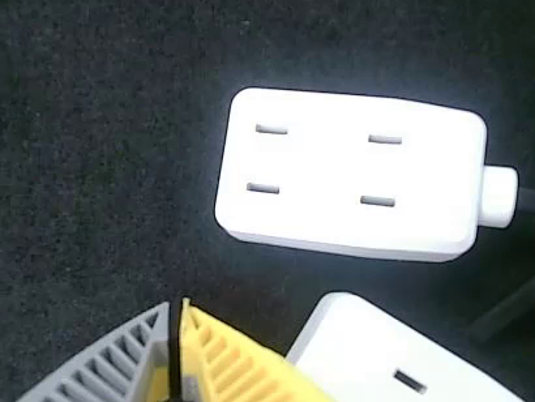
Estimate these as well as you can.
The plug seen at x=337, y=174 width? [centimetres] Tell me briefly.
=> The width across the plug seen at x=337, y=174 works out to 3.1 cm.
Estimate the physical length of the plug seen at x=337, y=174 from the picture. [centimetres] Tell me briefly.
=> At its longest, the plug seen at x=337, y=174 measures roughly 5.7 cm.
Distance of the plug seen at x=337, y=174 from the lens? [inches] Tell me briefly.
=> Along the camera's viewing axis, the plug seen at x=337, y=174 is 4.5 in out.
